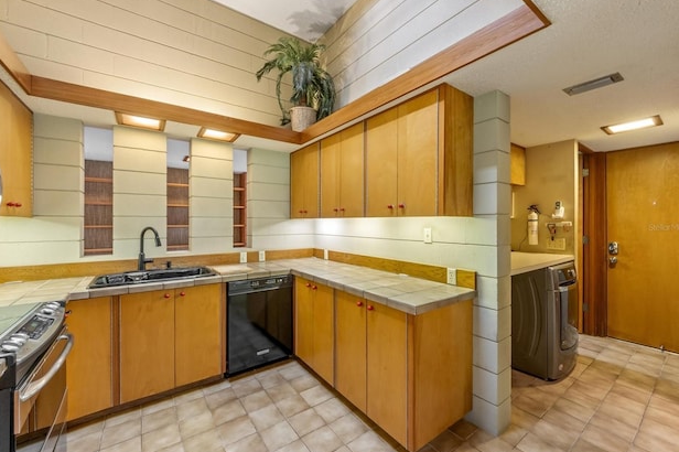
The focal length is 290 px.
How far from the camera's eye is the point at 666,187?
3.01m

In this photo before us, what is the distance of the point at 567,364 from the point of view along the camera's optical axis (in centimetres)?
255

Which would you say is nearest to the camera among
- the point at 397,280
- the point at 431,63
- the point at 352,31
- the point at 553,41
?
the point at 553,41

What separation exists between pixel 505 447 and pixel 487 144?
6.03 ft

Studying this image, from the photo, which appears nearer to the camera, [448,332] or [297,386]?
[448,332]

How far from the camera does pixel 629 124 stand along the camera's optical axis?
2.50 metres

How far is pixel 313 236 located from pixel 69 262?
224 centimetres

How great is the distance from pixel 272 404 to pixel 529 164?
139 inches

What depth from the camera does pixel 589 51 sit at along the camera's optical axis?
4.81 ft

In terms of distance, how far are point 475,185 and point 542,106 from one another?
2.84 feet

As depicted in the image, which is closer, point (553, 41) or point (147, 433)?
point (553, 41)

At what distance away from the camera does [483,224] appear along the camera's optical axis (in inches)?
74.7

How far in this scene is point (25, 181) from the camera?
1993 millimetres

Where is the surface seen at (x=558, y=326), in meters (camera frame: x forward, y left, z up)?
(2.46, -1.82, -0.84)

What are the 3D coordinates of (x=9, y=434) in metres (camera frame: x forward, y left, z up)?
(1.01, 1.17, -0.74)

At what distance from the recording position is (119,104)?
2068 millimetres

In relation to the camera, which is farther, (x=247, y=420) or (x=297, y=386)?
(x=297, y=386)

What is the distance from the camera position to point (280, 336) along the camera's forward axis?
2.69 metres

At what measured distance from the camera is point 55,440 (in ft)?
4.50

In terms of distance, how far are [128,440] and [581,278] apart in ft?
14.7

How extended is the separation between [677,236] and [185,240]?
669cm

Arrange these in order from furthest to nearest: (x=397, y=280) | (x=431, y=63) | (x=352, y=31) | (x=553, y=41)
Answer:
(x=352, y=31) > (x=397, y=280) > (x=431, y=63) > (x=553, y=41)

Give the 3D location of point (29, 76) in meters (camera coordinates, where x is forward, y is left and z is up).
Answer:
(1.79, 1.93, 0.93)
